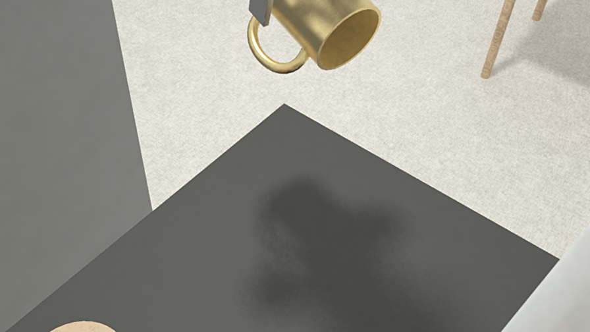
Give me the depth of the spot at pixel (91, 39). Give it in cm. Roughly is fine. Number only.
100

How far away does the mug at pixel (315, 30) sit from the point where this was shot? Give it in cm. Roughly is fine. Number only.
53

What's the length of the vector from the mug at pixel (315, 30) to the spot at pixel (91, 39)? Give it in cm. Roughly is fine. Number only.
58

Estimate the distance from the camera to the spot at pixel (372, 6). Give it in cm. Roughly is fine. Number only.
53

